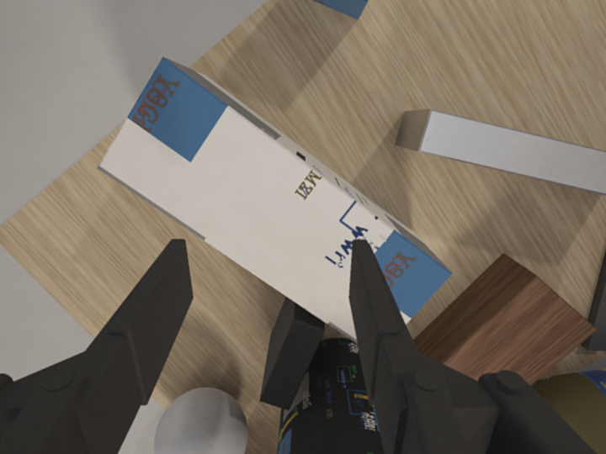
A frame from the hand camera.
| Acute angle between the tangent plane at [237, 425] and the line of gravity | 11 deg |
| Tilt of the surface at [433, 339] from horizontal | 90 deg |
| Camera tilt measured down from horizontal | 74 deg |
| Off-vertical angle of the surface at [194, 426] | 36 deg |
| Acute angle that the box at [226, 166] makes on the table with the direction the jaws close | 36 deg |
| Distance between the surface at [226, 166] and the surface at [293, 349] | 9.1 centimeters |
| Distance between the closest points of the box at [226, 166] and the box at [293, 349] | 0.5 centimeters |
